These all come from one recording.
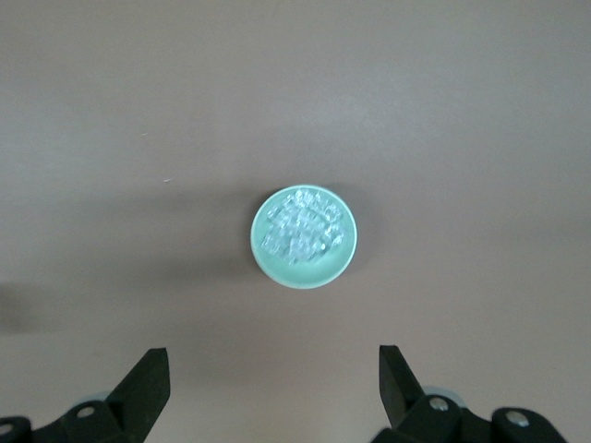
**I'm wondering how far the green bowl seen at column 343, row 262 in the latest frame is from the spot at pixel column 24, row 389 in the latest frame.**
21.4 inches or so.

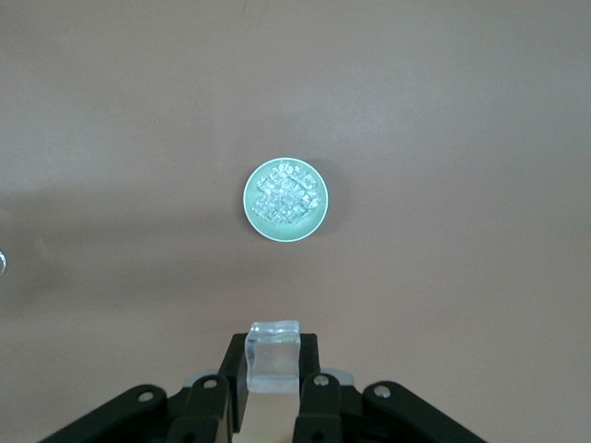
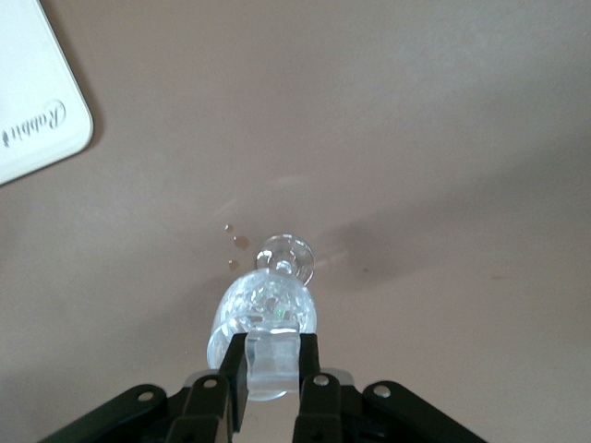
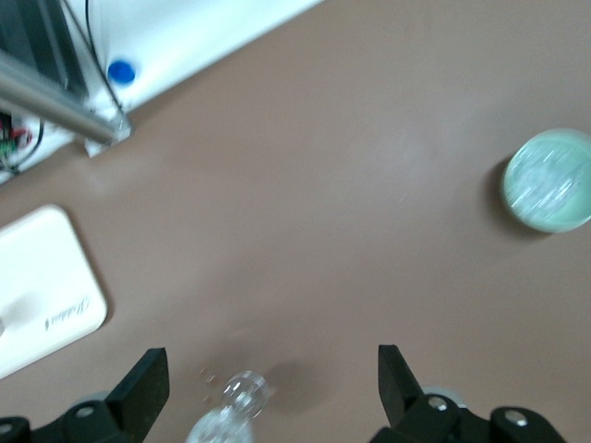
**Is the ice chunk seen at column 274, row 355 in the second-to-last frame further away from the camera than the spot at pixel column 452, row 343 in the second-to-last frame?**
no

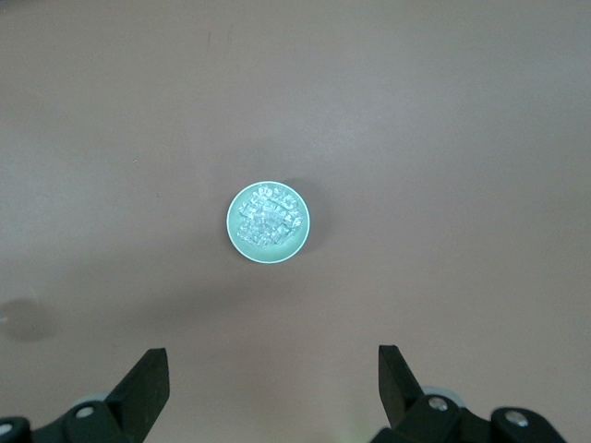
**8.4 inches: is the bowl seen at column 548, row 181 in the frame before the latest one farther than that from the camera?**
yes

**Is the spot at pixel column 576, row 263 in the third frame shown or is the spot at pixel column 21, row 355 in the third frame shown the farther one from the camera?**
The farther one is the spot at pixel column 21, row 355 in the third frame shown.

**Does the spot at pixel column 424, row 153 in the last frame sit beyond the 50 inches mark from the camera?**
no

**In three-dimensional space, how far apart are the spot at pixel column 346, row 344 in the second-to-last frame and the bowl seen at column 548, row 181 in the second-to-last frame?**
About 15.4 inches, straight-line.

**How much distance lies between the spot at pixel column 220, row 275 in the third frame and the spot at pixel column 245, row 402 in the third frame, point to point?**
Best guess: 11.9 inches.

